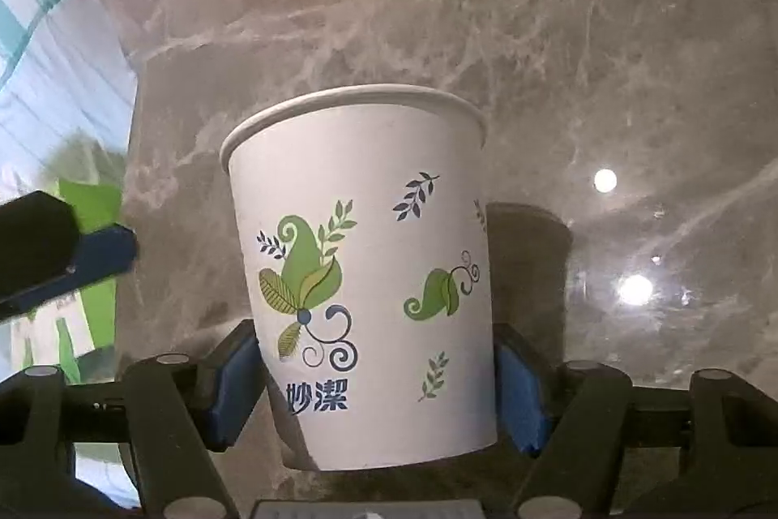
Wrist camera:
Tip to tip, the paper cup at (358, 186) measures about 2.8 in.
Side to side, the width of the paper cup at (358, 186) is about 1.9 in.
